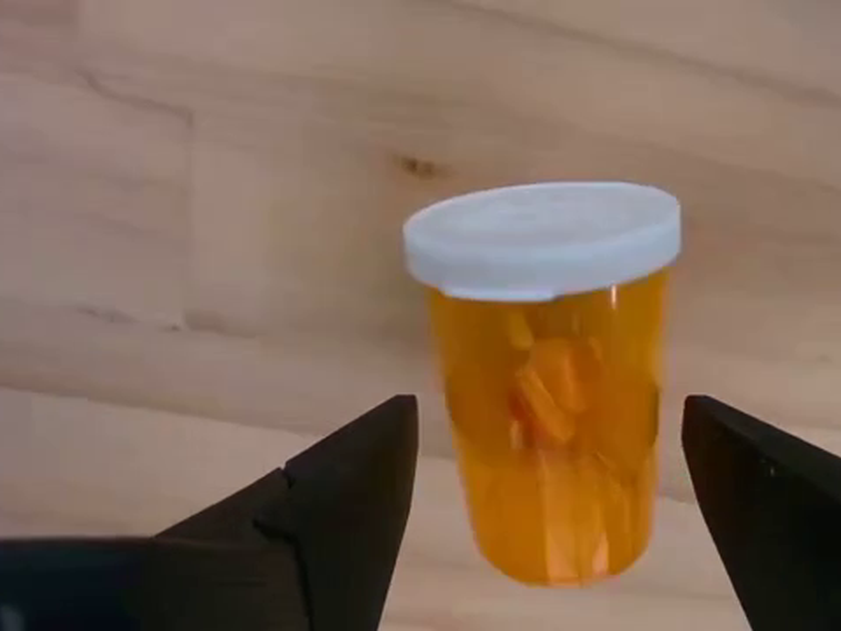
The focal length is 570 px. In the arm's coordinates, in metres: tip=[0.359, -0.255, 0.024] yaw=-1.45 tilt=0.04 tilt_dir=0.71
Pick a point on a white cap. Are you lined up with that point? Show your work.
White cap: pixel (537, 242)
Where the gripper would land: (558, 416)
Offset right in the picture ~ -0.005 m
Offset up in the picture ~ 0.035 m
Picture right, in the arm's axes = (cos(yaw), sin(yaw)) = (cos(-1.45), sin(-1.45)) = (0.121, -0.993)
Picture up, in the arm's axes = (-sin(yaw), cos(yaw)) = (0.993, 0.121)
Move = offset right * picture right + offset up * picture up = -0.005 * (0.121, -0.993) + 0.035 * (0.993, 0.121) = (0.034, 0.009) m
Goal = tip + move = (0.359, -0.255) + (0.034, 0.009) = (0.393, -0.246) m
Length of the move = sqrt(0.034**2 + 0.009**2) = 0.035 m
Lined up (within 0.02 m)? 0.035 >= 0.02, so no
